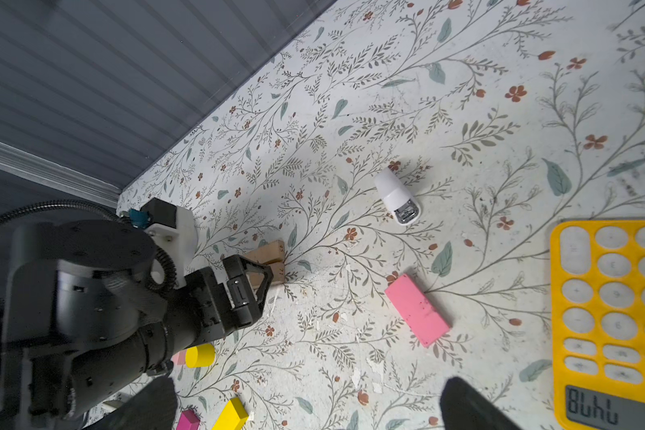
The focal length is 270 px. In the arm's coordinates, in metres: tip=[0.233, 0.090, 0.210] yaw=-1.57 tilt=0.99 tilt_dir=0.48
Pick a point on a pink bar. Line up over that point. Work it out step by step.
Pink bar: pixel (416, 310)
Going straight down, the gripper lands at: (433, 364)
Offset right in the picture ≈ -0.004 m
Offset up in the picture ≈ 0.044 m
Picture right, in the arm's axes = (cos(yaw), sin(yaw)) = (cos(-1.57), sin(-1.57)) = (0.001, -1.000)
Picture up, in the arm's axes = (-sin(yaw), cos(yaw)) = (1.000, 0.001)
Move = offset right × picture right + offset up × picture up = -0.004 × (0.001, -1.000) + 0.044 × (1.000, 0.001) = (0.044, 0.004) m
Target = tip + move = (0.233, 0.090) + (0.044, 0.004) = (0.277, 0.094) m
Distance to move = √(0.044² + 0.004²) = 0.044 m
Lined up to begin with (within 0.02 m)? 0.044 ≥ 0.02, so no
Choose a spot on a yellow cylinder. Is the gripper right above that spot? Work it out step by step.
Yellow cylinder: pixel (200, 355)
Going straight down, the gripper lands at: (433, 364)
Offset right in the picture ≈ -0.312 m
Offset up in the picture ≈ 0.005 m
Picture right, in the arm's axes = (cos(yaw), sin(yaw)) = (cos(-1.57), sin(-1.57)) = (0.001, -1.000)
Picture up, in the arm's axes = (-sin(yaw), cos(yaw)) = (1.000, 0.001)
Move = offset right × picture right + offset up × picture up = -0.312 × (0.001, -1.000) + 0.005 × (1.000, 0.001) = (0.005, 0.312) m
Target = tip + move = (0.233, 0.090) + (0.005, 0.312) = (0.238, 0.402) m
Distance to move = √(0.005² + 0.312²) = 0.312 m
Lined up (within 0.02 m)? 0.312 ≥ 0.02, so no
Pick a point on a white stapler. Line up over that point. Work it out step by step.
White stapler: pixel (396, 195)
Going straight down, the gripper lands at: (433, 364)
Offset right in the picture ≈ -0.001 m
Offset up in the picture ≈ 0.141 m
Picture right, in the arm's axes = (cos(yaw), sin(yaw)) = (cos(-1.57), sin(-1.57)) = (0.001, -1.000)
Picture up, in the arm's axes = (-sin(yaw), cos(yaw)) = (1.000, 0.001)
Move = offset right × picture right + offset up × picture up = -0.001 × (0.001, -1.000) + 0.141 × (1.000, 0.001) = (0.141, 0.001) m
Target = tip + move = (0.233, 0.090) + (0.141, 0.001) = (0.374, 0.091) m
Distance to move = √(0.141² + 0.001²) = 0.141 m
Lined up to begin with (within 0.02 m)? 0.141 ≥ 0.02, so no
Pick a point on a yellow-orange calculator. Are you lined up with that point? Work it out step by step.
Yellow-orange calculator: pixel (633, 326)
Going straight down, the gripper lands at: (433, 364)
Offset right in the picture ≈ 0.130 m
Offset up in the picture ≈ 0.024 m
Picture right, in the arm's axes = (cos(yaw), sin(yaw)) = (cos(-1.57), sin(-1.57)) = (0.001, -1.000)
Picture up, in the arm's axes = (-sin(yaw), cos(yaw)) = (1.000, 0.001)
Move = offset right × picture right + offset up × picture up = 0.130 × (0.001, -1.000) + 0.024 × (1.000, 0.001) = (0.024, -0.130) m
Target = tip + move = (0.233, 0.090) + (0.024, -0.130) = (0.257, -0.040) m
Distance to move = √(0.024² + (-0.130)²) = 0.132 m
Lined up (within 0.02 m)? 0.132 ≥ 0.02, so no
